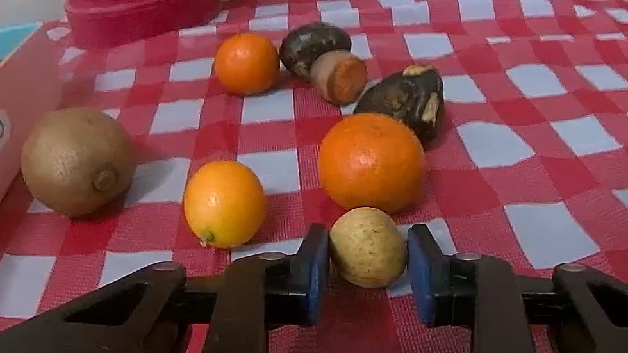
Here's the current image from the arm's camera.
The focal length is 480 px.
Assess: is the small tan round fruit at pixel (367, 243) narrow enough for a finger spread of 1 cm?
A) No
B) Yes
A
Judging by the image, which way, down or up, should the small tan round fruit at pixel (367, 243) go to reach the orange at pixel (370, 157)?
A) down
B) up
B
